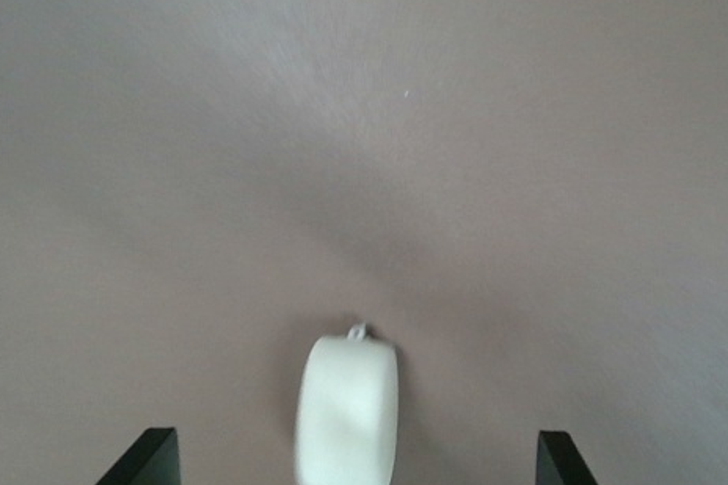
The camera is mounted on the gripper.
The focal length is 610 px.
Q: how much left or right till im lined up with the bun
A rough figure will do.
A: 7 millimetres left
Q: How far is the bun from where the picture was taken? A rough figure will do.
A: 228 millimetres
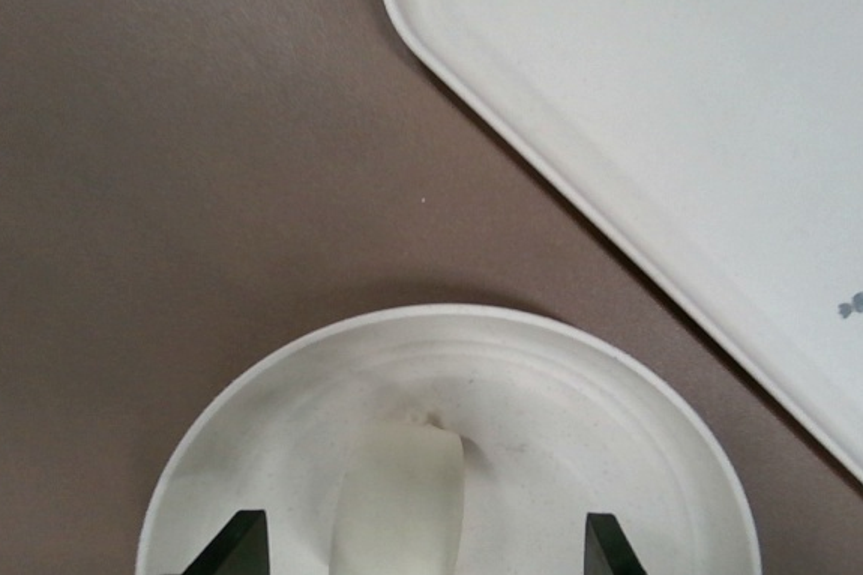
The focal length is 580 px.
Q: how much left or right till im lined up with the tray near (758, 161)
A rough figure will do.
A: 103 millimetres right
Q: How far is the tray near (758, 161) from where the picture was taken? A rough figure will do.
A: 180 millimetres
